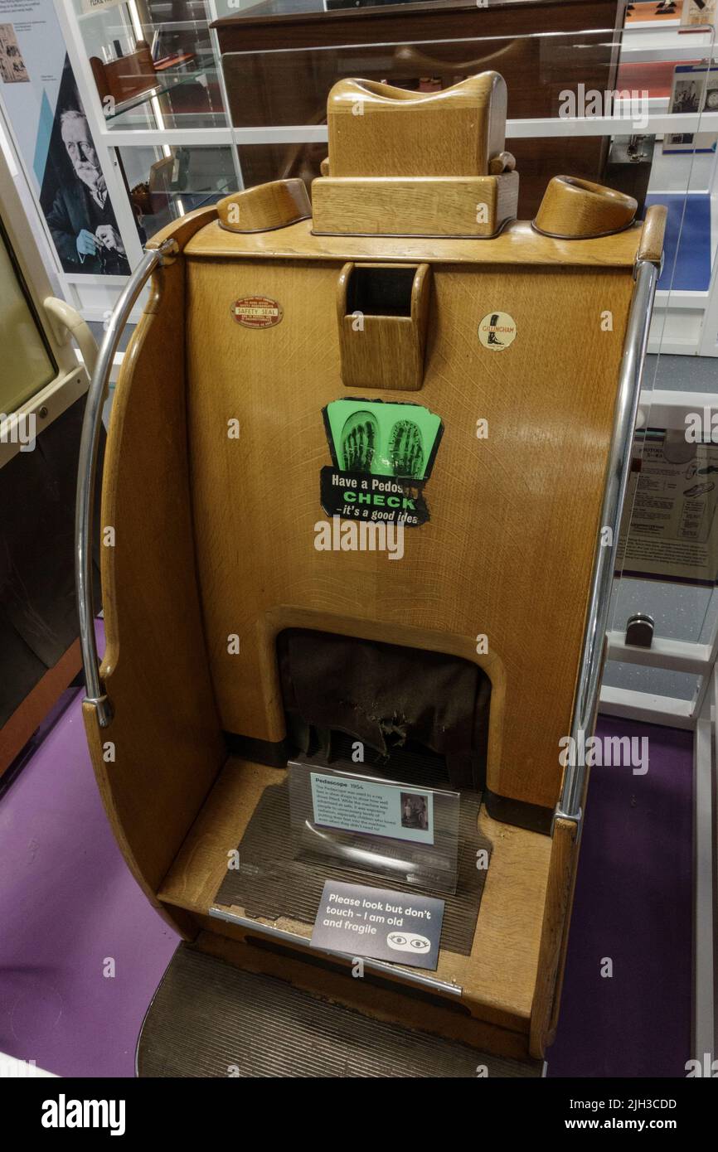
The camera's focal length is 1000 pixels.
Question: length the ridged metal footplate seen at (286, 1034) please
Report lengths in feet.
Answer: 2.1

